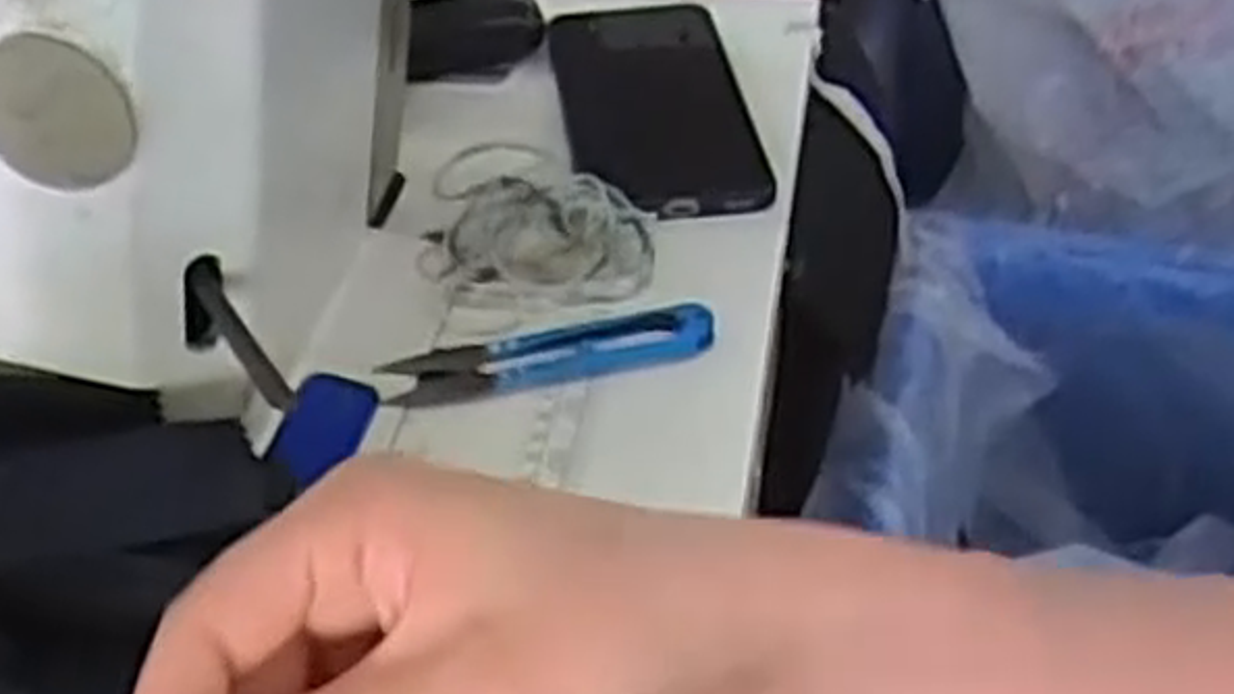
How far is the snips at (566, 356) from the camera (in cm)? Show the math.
Edges: (388, 396), (715, 332)
True span ≈ 11.7 cm
Span in pixels = √((715 - 388)² + (396 - 332)²) = 333 px
Focal length ≈ 1500 px
Depth = focal length · true span / span in pixels = 1500 · 11.7 / 333 = 52.7 cm
